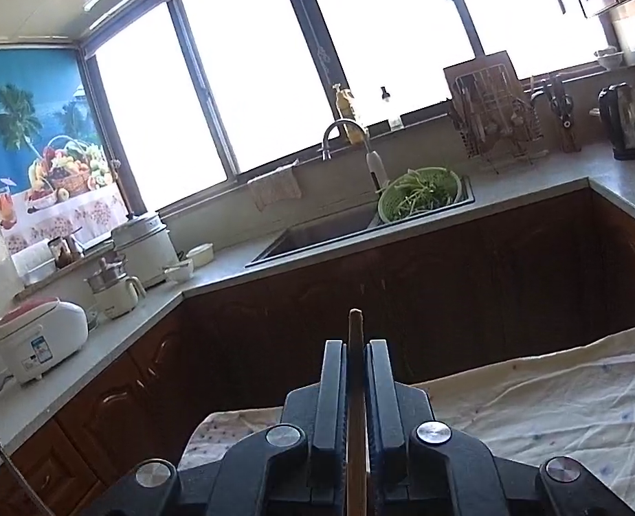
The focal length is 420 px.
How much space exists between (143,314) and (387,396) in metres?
1.485

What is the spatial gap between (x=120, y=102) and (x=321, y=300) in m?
1.760

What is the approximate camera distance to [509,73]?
1.325 meters

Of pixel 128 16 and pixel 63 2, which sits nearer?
pixel 63 2

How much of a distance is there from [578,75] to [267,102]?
1439 millimetres

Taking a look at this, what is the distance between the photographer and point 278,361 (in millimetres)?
1512

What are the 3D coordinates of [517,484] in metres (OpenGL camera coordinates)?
(0.035, -0.042, -0.063)

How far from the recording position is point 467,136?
55.01 inches

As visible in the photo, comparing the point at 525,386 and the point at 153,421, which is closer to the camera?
the point at 525,386

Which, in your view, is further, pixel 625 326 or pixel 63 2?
pixel 63 2

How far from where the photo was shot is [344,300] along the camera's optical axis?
1.347 m

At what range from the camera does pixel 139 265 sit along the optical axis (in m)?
1.725

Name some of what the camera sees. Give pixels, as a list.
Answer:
- wooden chopstick (356, 492)

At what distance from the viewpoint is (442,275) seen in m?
1.226

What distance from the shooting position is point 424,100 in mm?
1719

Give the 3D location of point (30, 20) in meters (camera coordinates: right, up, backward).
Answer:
(-1.492, 1.172, -1.526)

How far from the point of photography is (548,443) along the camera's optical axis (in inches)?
14.95

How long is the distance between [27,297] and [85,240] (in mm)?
582
